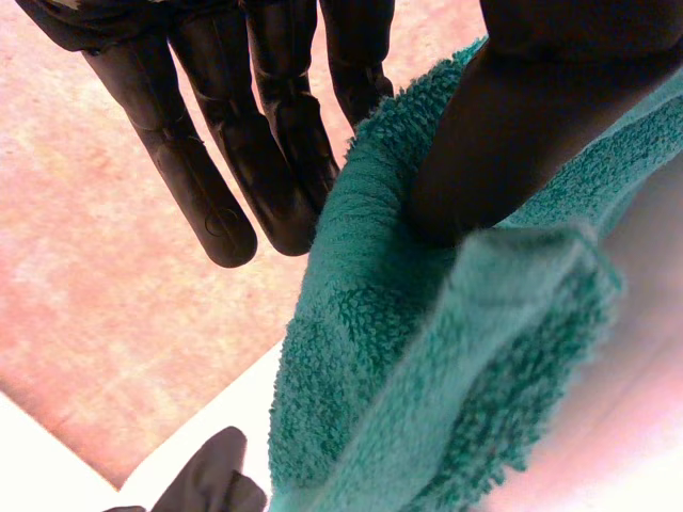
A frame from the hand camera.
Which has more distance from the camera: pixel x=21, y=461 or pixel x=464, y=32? Pixel x=464, y=32.
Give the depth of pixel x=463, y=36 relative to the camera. Approx. 83.8 cm.
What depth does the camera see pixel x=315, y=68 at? Approx. 73.4 cm.
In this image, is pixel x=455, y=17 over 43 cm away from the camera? Yes.
